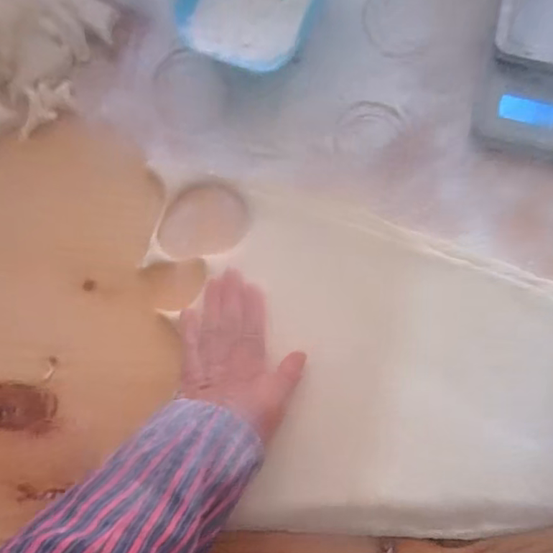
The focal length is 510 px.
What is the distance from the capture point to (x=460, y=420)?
461 mm

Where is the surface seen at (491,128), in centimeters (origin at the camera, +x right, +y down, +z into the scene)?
(22.2, -14.6, 52.9)

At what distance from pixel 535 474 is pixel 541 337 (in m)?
0.14

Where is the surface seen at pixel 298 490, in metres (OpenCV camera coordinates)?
(0.021, 0.207, 0.463)

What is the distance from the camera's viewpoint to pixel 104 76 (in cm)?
58.1

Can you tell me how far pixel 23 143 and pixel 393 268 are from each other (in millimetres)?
371

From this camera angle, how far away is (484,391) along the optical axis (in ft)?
1.52

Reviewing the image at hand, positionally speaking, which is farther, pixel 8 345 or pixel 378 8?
pixel 378 8

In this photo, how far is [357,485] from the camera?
0.46 metres

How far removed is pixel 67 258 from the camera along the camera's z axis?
54.1cm

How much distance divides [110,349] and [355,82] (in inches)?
14.25

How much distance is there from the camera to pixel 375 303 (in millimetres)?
500

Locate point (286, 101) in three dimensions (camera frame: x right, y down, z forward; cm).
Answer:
(1.8, -16.8, 57.2)

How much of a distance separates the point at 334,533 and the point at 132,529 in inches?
8.45

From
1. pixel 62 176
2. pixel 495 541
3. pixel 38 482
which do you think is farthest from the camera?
pixel 62 176

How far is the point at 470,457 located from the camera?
44.9 centimetres

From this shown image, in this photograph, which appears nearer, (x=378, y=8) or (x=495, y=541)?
(x=495, y=541)

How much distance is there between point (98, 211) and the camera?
21.55 inches

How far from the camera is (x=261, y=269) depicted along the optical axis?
1.655ft

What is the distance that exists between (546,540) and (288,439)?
0.947 feet

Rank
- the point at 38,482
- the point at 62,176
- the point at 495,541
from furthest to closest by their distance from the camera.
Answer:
the point at 62,176 → the point at 38,482 → the point at 495,541

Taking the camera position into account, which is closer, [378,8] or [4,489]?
[4,489]

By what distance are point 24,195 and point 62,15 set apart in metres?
0.17
